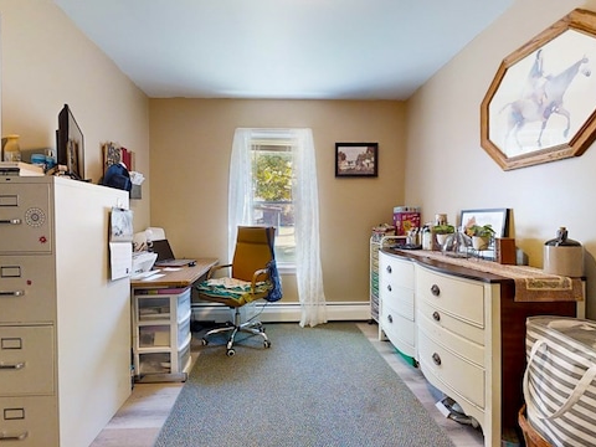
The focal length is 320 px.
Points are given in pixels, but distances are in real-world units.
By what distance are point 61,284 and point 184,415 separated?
1080mm

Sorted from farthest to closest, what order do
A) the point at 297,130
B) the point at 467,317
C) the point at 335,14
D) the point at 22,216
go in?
the point at 297,130 → the point at 335,14 → the point at 467,317 → the point at 22,216

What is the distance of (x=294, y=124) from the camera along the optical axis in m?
3.50

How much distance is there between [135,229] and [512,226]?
10.2 feet

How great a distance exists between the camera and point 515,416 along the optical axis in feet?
5.08

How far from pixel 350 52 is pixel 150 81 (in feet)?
6.23

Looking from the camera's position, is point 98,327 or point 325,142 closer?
point 98,327

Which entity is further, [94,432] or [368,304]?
[368,304]

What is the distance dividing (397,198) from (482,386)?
2402mm

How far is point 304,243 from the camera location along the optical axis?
3.44m

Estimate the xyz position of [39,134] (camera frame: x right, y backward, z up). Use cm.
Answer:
(-151, -178, 52)

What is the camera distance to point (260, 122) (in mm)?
3459

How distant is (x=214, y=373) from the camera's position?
2.38 metres

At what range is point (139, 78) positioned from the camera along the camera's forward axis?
9.66ft

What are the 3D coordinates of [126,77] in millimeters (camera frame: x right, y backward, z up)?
(-1604, -2873, 1358)

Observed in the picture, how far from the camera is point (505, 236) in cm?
206

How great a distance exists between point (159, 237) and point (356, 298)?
87.9 inches

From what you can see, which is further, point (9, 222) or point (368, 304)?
point (368, 304)

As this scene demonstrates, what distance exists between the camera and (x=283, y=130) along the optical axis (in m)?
3.48

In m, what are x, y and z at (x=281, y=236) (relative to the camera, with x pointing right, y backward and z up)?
(-0.20, -3.62, -0.15)

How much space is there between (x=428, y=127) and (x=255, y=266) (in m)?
2.16

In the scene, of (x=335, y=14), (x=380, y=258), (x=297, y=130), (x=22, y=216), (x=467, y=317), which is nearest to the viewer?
(x=22, y=216)

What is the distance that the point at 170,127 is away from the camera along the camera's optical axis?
341 centimetres
